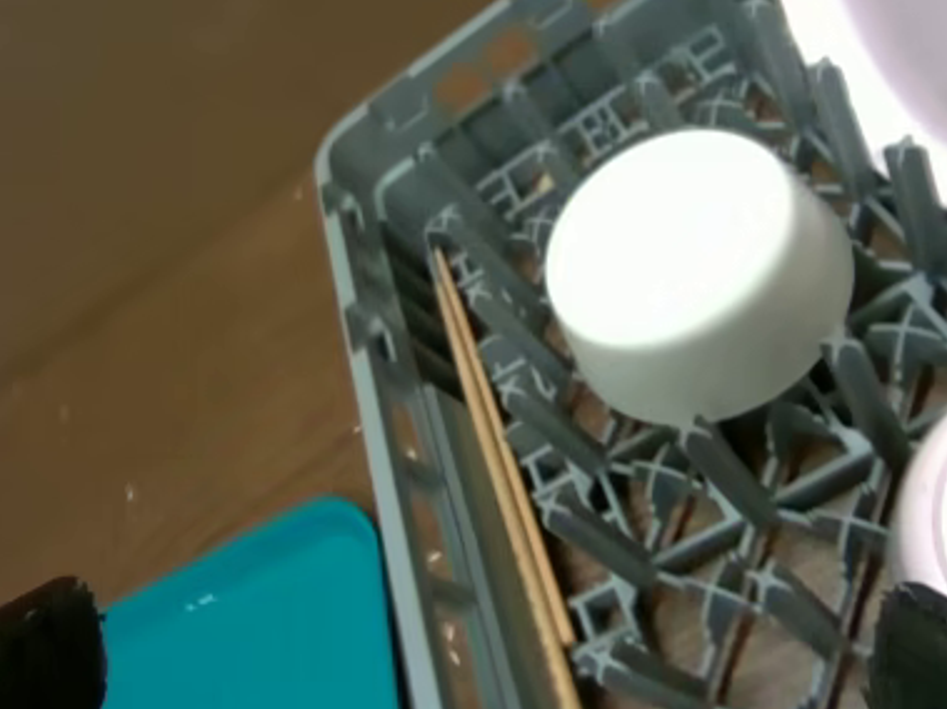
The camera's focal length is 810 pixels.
estimated depth of the wooden stick seen at 560,667 (cm): 31
the wooden stick seen at 560,667 vert. offset from the gripper's centerline, wrist cam (cm; use signs: + is down): 17
the white bowl seen at 700,255 from gripper fingertips (cm): 21
left or right from the fingertips to the wooden stick seen at 560,667: right
